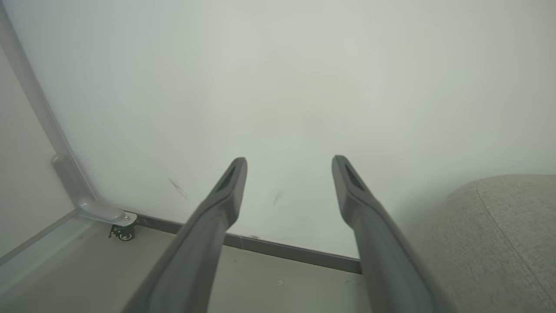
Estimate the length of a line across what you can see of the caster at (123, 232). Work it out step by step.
Real size ≈ 6.2 cm
Edge pixels: (110, 232), (134, 232)
Apparent size = 134 - 110 = 24 px
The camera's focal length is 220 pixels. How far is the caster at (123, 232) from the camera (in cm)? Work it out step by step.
Distance from the camera = focal length * real size / apparent size = 220 * 6.2 / 24 = 56.8 cm
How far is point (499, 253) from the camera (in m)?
0.175
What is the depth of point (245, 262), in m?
0.524
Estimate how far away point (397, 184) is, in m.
0.351
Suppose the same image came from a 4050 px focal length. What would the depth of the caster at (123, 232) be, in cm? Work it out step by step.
Distance from the camera = focal length * real size / apparent size = 4050 * 6.2 / 24 = 1046.2 cm
